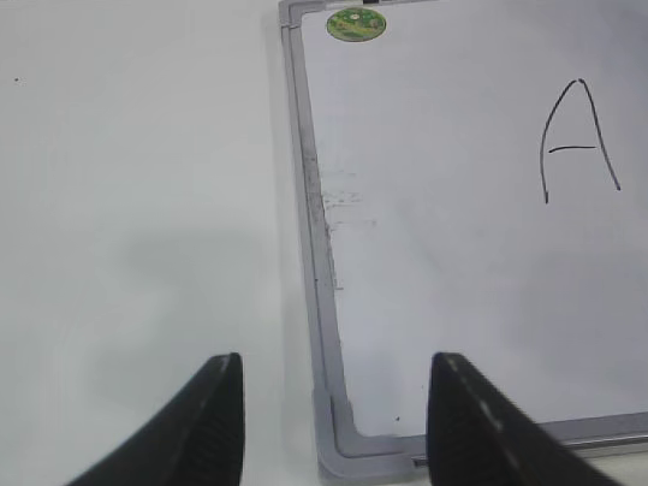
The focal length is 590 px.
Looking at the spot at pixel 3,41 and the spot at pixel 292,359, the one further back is the spot at pixel 3,41.
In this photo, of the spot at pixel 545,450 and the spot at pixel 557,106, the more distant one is the spot at pixel 557,106.
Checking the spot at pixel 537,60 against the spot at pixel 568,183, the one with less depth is the spot at pixel 568,183.
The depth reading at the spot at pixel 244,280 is 380 mm.
